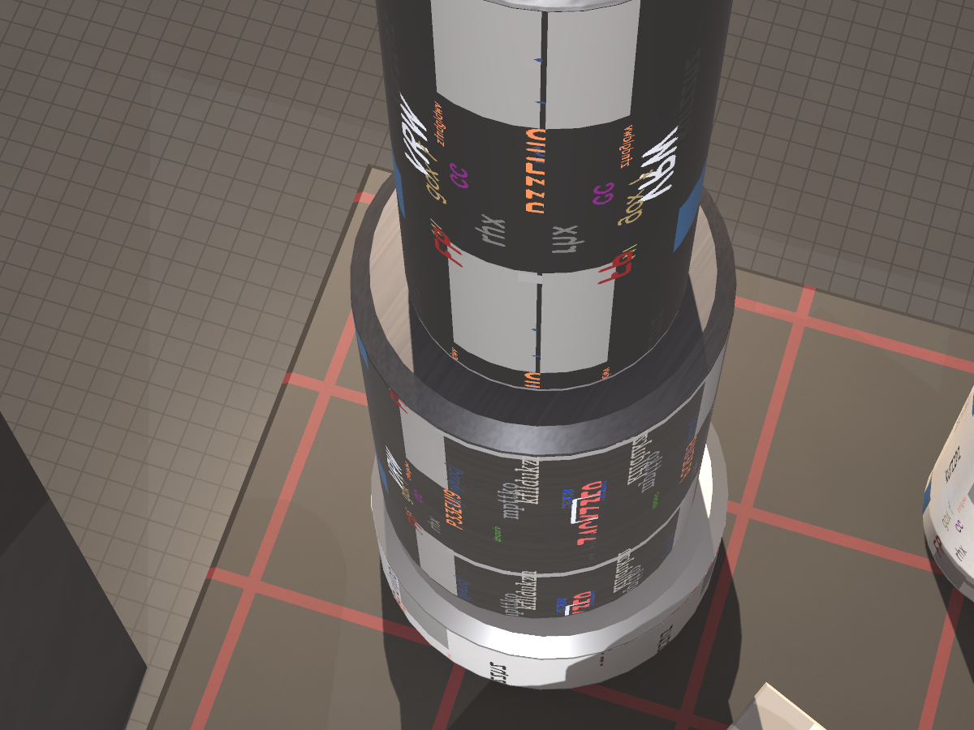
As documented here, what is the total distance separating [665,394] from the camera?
1.305 ft

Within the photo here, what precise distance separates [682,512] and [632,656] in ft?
0.17

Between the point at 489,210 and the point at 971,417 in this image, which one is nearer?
the point at 489,210

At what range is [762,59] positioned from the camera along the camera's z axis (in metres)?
1.46

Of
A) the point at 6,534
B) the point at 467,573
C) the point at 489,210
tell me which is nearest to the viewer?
the point at 489,210

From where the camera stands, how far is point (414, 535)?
47.5cm

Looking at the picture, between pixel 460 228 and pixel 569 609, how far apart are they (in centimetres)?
16.3

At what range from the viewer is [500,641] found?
494 millimetres

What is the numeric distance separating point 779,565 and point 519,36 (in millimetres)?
276

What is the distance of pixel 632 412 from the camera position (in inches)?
15.59

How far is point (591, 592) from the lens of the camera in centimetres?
47.7

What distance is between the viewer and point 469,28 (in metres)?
0.29

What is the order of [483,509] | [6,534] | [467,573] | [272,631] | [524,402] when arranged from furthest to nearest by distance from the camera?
[6,534], [272,631], [467,573], [483,509], [524,402]

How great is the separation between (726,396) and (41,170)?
0.96 m

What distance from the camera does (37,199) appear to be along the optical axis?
4.662ft

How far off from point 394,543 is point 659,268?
159 millimetres

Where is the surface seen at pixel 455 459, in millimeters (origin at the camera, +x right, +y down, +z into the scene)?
(-6, 18, 409)

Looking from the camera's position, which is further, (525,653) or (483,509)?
(525,653)

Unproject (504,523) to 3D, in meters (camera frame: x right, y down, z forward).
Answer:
(0.004, 0.032, 0.432)

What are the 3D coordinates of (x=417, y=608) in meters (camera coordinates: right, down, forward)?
(-0.016, 0.057, 0.504)

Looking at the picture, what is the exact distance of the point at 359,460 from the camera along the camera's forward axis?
54.7 cm

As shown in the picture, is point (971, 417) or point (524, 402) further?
point (971, 417)

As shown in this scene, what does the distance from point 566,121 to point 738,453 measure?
0.26 m
